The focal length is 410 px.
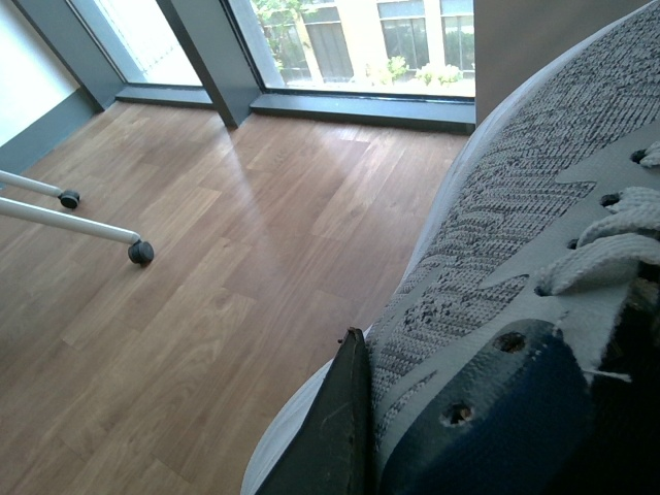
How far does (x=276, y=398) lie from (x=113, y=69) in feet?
5.532

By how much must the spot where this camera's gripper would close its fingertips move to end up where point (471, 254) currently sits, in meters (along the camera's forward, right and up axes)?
(-0.009, 0.023, 0.021)

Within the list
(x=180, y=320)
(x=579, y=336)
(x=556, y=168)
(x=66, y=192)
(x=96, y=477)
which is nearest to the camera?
(x=579, y=336)

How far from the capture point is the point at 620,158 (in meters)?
0.090

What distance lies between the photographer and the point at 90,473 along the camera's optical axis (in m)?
0.701

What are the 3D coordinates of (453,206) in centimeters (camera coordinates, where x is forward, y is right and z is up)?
(11.5, 3.4, 1.3)

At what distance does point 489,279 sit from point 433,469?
4.1 cm

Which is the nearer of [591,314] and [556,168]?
[591,314]

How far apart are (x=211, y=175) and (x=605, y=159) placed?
3.954 ft

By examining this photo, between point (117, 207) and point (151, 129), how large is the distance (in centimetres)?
46.0

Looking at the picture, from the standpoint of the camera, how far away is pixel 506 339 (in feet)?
0.215

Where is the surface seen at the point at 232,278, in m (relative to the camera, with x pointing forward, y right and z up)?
(0.897, -0.212, -0.056)

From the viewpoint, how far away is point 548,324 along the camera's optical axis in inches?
2.53

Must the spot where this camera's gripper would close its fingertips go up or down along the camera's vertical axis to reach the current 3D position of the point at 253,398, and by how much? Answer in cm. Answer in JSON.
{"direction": "down", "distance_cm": 22.6}

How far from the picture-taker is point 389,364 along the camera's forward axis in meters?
0.081

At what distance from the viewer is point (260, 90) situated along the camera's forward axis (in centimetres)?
138.8

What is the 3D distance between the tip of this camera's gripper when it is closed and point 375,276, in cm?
68.9

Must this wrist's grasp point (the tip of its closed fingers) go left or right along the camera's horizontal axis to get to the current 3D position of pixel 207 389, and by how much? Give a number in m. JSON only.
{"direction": "left", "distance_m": 0.228}

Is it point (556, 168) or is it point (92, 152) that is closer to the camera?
point (556, 168)

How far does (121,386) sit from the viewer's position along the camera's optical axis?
31.39 inches

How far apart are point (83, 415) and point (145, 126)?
1159mm

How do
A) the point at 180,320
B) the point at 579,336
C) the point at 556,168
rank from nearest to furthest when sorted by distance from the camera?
the point at 579,336 → the point at 556,168 → the point at 180,320

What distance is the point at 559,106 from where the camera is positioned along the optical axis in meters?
0.116

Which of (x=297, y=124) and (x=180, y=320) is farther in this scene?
(x=297, y=124)

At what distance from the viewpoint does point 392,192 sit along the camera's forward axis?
937 millimetres

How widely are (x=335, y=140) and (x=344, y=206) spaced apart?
29.1 cm

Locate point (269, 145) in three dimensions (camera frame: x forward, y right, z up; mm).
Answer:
(1235, -180, 322)
